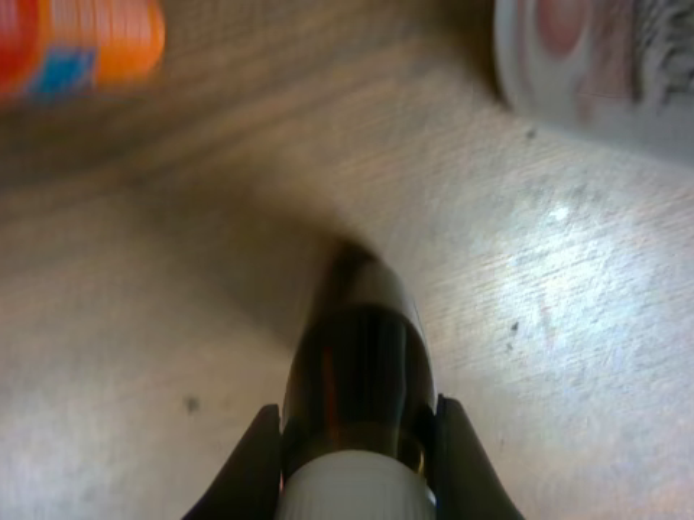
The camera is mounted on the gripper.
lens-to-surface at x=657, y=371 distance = 199mm
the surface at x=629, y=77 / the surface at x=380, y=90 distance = 69mm
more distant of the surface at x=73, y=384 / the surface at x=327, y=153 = the surface at x=73, y=384
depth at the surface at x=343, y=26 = 130mm
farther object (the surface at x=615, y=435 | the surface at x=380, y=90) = the surface at x=615, y=435
